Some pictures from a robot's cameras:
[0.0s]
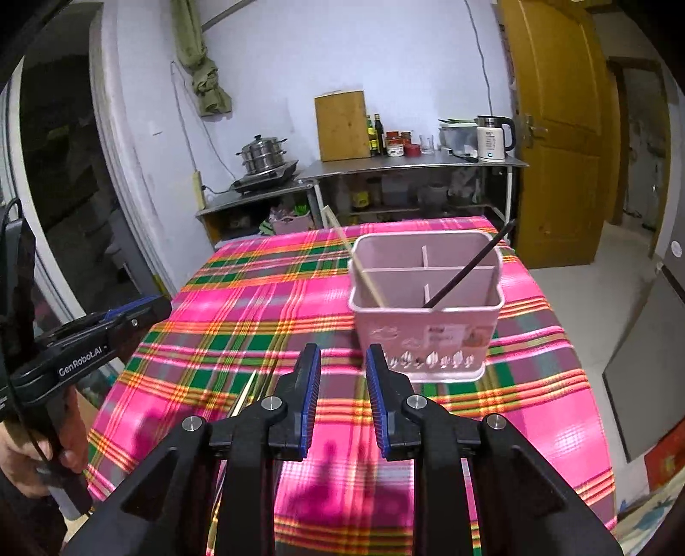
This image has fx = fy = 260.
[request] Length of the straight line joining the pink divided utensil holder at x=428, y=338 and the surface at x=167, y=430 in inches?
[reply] 14.3 inches
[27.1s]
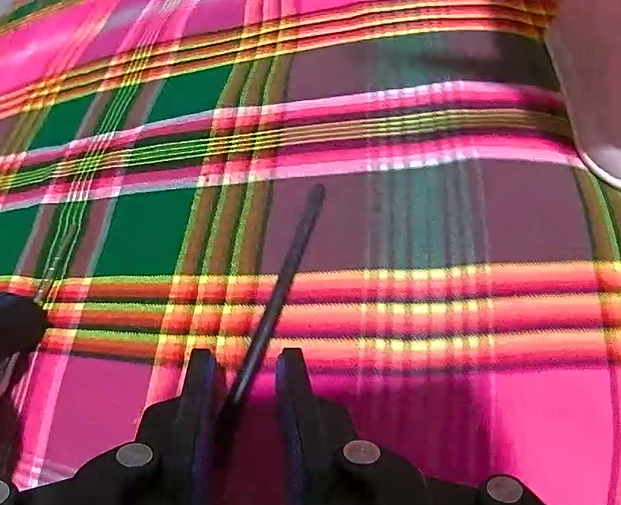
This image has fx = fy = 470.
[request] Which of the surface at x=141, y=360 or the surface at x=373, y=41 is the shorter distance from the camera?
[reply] The surface at x=141, y=360
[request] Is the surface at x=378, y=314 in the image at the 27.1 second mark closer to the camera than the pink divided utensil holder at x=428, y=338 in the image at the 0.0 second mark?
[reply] Yes
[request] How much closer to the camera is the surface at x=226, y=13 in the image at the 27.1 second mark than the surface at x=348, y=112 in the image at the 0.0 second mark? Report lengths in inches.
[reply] 43.6 inches
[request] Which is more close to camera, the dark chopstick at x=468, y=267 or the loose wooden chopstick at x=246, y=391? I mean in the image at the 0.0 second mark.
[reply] The dark chopstick
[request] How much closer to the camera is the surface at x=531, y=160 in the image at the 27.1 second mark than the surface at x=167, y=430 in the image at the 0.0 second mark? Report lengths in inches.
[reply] 4.9 inches
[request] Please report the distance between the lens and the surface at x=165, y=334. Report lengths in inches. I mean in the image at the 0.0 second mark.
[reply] 17.4 inches
